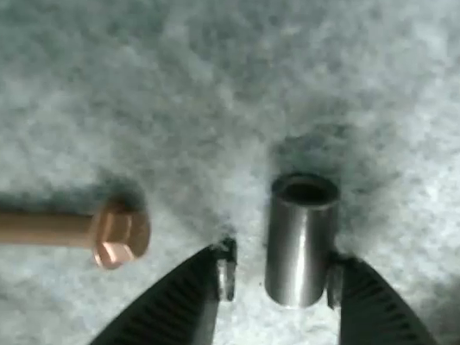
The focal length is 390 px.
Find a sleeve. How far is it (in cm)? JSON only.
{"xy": [302, 240], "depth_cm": 9.4}
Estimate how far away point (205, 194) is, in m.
0.108
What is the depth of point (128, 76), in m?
0.094
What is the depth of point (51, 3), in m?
0.088
